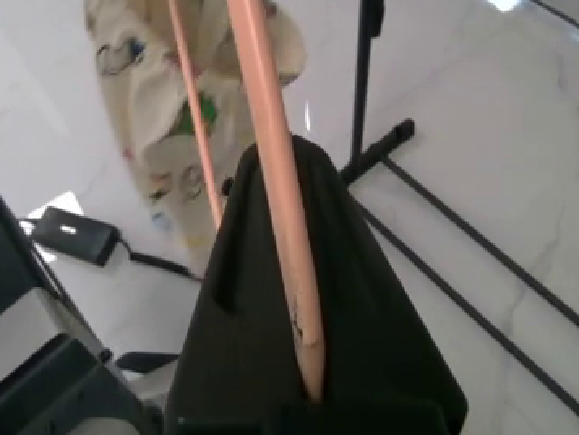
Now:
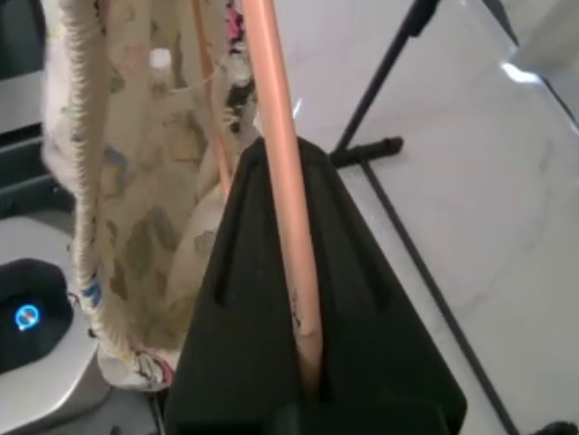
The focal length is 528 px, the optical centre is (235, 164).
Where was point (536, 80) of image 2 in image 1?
[521, 0]
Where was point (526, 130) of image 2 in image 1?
[531, 55]
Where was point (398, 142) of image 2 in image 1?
[408, 124]
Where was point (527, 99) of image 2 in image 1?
[520, 23]
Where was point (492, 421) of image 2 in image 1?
out of view
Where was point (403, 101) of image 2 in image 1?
[399, 79]
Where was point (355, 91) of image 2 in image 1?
[350, 90]
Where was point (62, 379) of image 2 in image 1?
out of view
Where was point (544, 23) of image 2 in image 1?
out of view
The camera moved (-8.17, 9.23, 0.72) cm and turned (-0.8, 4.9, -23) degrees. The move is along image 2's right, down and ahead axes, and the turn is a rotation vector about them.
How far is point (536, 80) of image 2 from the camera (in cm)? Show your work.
Match in image 1: (521, 0)
Lens distortion: small
With the camera's turn undone = (521, 0) rotated by (0.8, -4.9, 23) degrees = (507, 111)
Disparity in y = 111 - 80 = 31 px
Pixels from centre = 111 - 164 = -53 px
Depth = (focal length × move down - pixels from centre × move ahead) / disparity = (528 × 9.23 - (-53) × 0.72) / 31 = (4873.44 - (-38.16)) / 31 = 4911.6 / 31 = 158.4 cm
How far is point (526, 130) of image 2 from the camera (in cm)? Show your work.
Match in image 1: (531, 55)
Lens distortion: small
With the camera's turn undone = (531, 55) rotated by (0.8, -4.9, 23) degrees = (495, 163)
Disparity in y = 163 - 130 = 33 px
Pixels from centre = 163 - 164 = -1 px
Depth = (focal length × move down - pixels from centre × move ahead) / disparity = (528 × 9.23 - (-1) × 0.72) / 33 = (4873.44 - (-0.72)) / 33 = 4874.16 / 33 = 147.7 cm
